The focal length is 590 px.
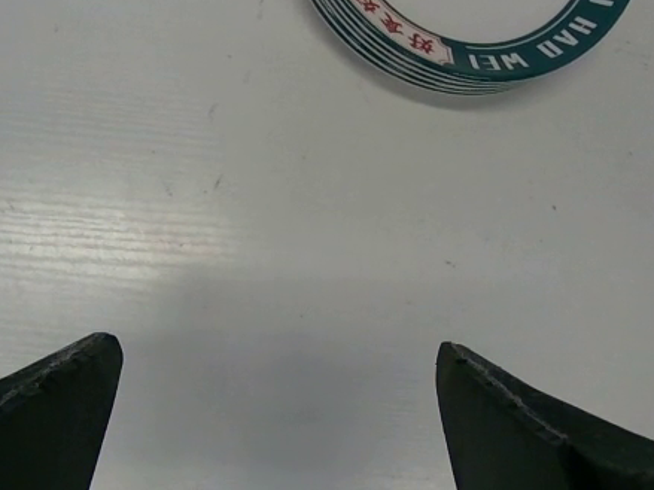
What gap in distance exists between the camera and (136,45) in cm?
31.3

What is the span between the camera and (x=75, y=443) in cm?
11.7

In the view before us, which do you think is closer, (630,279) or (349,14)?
(349,14)

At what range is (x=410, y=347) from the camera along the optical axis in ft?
1.111

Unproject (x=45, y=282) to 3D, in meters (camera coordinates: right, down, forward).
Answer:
(-0.146, 0.019, 0.294)

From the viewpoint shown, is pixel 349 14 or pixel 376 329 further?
pixel 376 329

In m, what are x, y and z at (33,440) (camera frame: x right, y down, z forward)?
(-0.052, 0.035, 0.099)

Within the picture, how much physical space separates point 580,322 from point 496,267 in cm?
6.6

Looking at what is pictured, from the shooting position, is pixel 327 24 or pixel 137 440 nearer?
pixel 137 440

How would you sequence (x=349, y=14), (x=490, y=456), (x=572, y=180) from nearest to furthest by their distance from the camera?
(x=490, y=456), (x=349, y=14), (x=572, y=180)

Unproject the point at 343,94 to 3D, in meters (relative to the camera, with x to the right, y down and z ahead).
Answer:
(0.009, -0.085, 0.338)

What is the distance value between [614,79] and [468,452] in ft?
1.098

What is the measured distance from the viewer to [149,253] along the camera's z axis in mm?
308

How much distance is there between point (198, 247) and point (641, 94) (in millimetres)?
293

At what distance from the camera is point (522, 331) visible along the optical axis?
0.356 m

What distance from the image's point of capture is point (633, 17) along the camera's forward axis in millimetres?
386

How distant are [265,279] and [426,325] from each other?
9.8 centimetres

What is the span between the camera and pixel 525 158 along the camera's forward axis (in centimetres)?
36.3

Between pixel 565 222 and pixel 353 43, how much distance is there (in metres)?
0.169

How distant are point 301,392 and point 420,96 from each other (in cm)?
18.4

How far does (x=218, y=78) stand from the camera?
322 mm

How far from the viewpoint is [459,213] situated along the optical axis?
13.81 inches

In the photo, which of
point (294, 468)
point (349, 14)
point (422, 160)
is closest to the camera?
point (349, 14)
